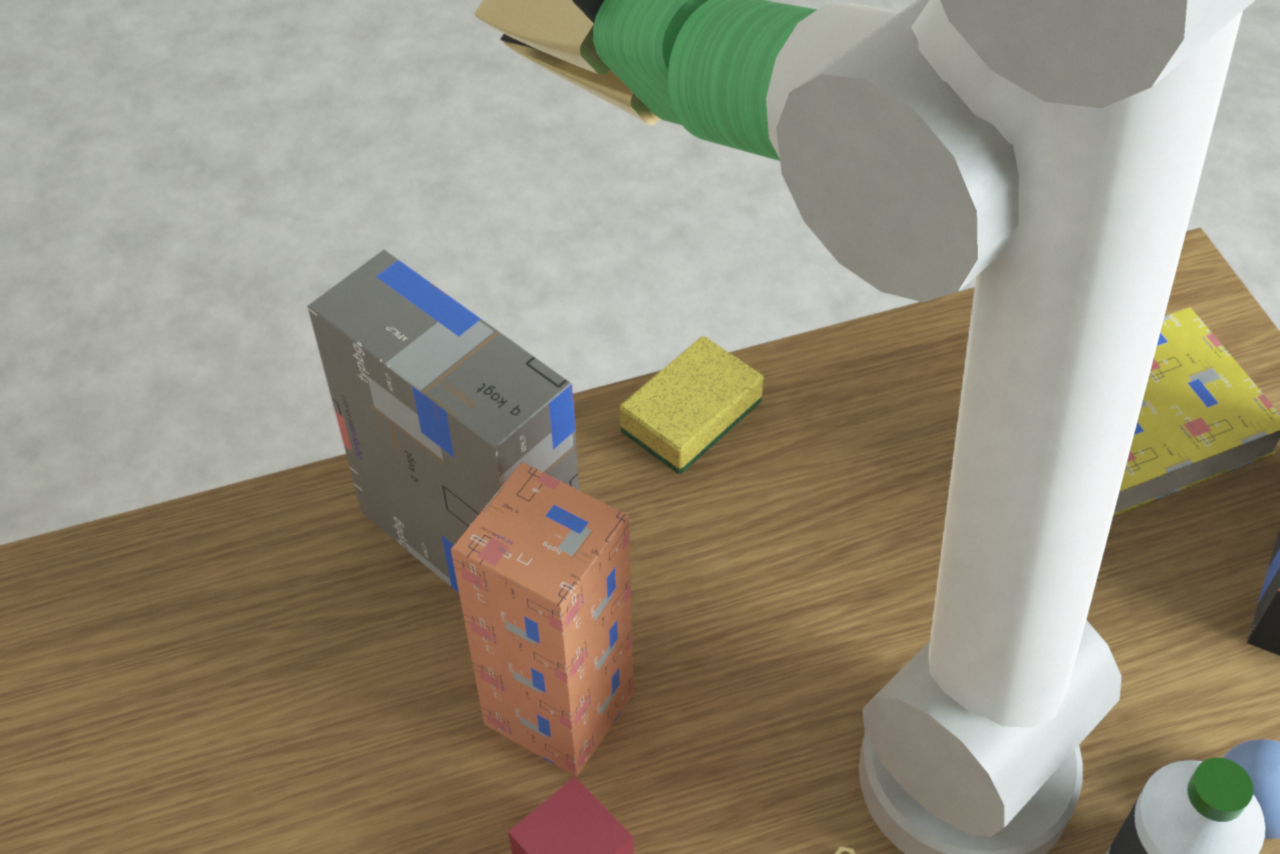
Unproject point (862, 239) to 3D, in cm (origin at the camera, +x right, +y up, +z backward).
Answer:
(8.6, 7.3, -62.0)

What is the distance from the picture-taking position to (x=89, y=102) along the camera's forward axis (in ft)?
8.254

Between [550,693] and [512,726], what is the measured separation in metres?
0.081

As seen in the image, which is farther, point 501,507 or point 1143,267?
point 501,507

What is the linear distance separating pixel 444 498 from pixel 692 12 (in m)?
0.368

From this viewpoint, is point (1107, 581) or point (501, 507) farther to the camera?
point (1107, 581)

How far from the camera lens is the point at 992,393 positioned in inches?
25.89

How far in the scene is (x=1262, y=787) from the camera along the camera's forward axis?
903 millimetres

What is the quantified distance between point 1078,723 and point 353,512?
49.8 centimetres

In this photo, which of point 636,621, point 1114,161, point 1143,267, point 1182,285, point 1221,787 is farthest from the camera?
point 1182,285

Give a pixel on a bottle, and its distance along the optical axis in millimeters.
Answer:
(1194, 812), 828 millimeters

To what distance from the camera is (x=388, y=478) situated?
3.288 ft

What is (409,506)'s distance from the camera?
1007 mm

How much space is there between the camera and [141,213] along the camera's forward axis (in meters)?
2.367

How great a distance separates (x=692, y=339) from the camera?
87.00 inches

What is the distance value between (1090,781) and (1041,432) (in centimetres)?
38.7

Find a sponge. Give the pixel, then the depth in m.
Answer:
(691, 404), 1.102 m

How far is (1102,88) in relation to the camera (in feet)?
1.635

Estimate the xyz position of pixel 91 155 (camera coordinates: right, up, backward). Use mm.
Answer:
(-840, 416, -2443)
